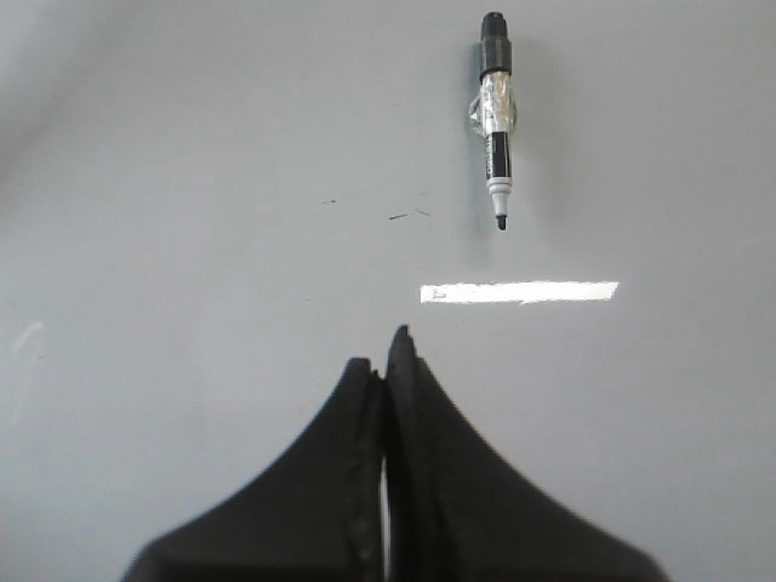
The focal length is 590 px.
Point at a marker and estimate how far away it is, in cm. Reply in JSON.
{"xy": [491, 112], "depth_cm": 35.7}
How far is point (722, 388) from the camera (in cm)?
35.2
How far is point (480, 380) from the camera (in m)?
0.355
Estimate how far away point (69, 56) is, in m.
0.388
